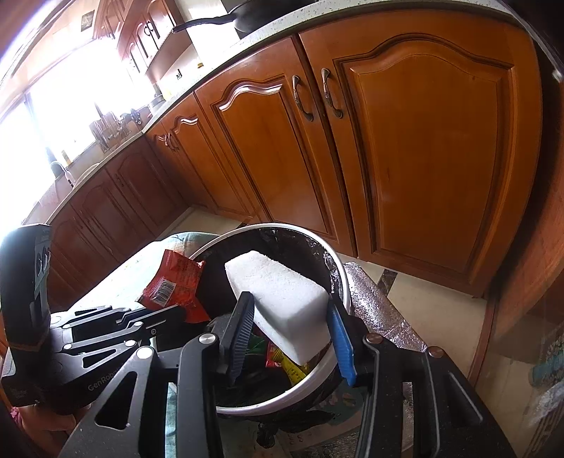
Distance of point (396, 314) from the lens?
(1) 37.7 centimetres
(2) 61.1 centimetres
1
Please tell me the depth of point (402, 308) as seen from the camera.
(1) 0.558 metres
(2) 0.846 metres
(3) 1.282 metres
1
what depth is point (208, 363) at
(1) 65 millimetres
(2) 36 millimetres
1
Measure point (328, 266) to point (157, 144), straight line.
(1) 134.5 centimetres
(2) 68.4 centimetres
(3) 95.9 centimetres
1
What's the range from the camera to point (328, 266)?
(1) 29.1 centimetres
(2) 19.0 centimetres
2
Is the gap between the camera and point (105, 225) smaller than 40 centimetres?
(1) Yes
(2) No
2
